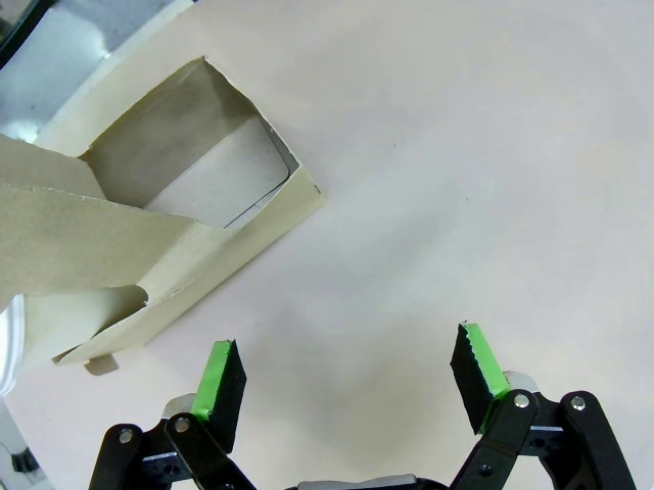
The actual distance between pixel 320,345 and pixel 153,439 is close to 0.16 m.
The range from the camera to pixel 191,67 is 0.17 m.
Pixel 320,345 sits 0.24 m from the camera.
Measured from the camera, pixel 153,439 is 0.09 m away.
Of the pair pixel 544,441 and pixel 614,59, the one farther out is pixel 614,59.
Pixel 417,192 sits 0.23 m from the camera.
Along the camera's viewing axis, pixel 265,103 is 0.25 m out.
